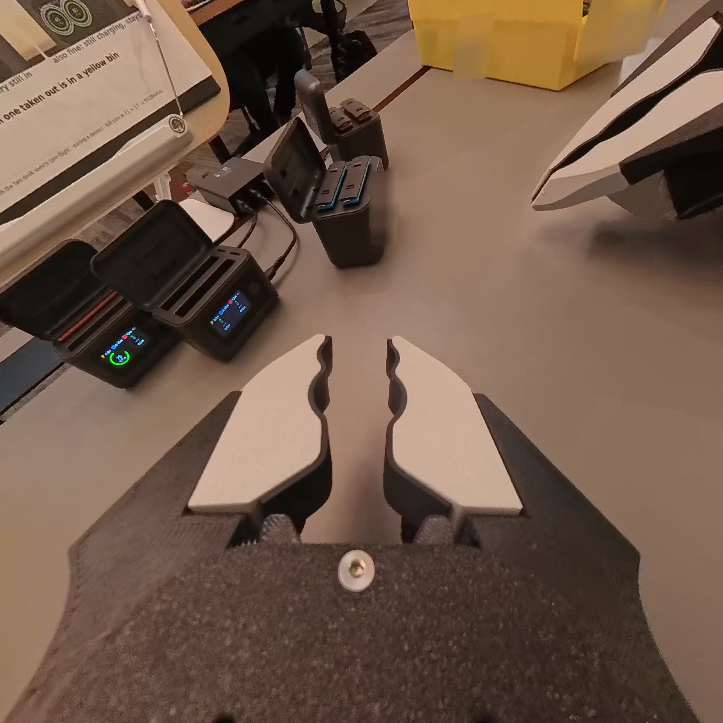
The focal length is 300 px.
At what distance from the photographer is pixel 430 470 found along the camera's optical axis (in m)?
0.070

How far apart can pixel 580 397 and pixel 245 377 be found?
208mm

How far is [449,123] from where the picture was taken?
1.126 ft

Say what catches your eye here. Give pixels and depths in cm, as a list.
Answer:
- yellow bin (508, 39): 32.0 cm
- black power hub (231, 183): 36.3 cm
- stand (98, 172): 22.6 cm

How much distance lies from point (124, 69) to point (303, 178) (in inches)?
6.44

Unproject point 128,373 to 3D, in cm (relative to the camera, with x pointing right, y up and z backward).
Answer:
(-18.8, -1.0, -24.5)

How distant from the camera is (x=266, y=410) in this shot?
0.086 metres

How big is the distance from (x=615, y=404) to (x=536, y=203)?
13.4 cm

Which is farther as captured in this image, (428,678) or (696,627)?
(696,627)

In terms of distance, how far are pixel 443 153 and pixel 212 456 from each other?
356 millimetres

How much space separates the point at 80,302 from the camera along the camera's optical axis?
0.797 feet

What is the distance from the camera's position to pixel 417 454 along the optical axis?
74 millimetres

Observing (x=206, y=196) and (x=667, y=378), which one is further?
(x=206, y=196)

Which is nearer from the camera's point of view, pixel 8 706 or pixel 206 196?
pixel 8 706

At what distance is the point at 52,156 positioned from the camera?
22.4 centimetres

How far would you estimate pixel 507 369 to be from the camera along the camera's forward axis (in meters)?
0.170

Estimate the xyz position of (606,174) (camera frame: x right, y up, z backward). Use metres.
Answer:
(0.126, 0.096, -0.156)

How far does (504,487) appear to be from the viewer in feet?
0.219
